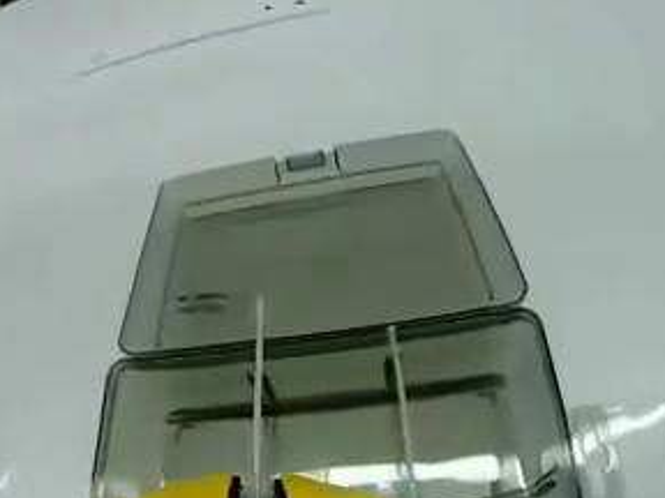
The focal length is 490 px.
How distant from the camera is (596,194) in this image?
252 mm

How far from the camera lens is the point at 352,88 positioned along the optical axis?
347 millimetres

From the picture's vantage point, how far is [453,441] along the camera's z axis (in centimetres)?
18.4

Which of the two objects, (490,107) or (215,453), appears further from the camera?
(490,107)

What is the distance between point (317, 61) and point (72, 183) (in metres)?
0.220

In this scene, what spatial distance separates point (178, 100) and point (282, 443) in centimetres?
29.8

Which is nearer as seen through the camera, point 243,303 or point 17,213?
point 243,303

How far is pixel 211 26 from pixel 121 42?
12.0 cm

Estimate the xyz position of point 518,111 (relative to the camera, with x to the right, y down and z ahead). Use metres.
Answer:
(0.128, -0.091, 0.305)

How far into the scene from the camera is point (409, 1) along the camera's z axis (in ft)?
1.426

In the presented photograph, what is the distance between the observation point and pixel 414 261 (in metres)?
0.220

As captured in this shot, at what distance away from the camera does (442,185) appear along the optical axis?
0.782 ft

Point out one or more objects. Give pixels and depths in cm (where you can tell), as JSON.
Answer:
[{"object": "thin clear divider", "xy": [259, 367]}, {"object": "white table", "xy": [502, 21], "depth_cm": 38.7}, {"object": "guide fixture", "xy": [479, 459], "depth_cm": 17.7}]

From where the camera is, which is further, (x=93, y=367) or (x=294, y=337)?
(x=93, y=367)

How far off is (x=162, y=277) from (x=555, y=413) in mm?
177

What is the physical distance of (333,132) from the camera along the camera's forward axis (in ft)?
1.041

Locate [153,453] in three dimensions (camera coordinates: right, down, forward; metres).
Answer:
(-0.075, 0.090, 0.189)

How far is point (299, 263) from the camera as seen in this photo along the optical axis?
22.8 cm
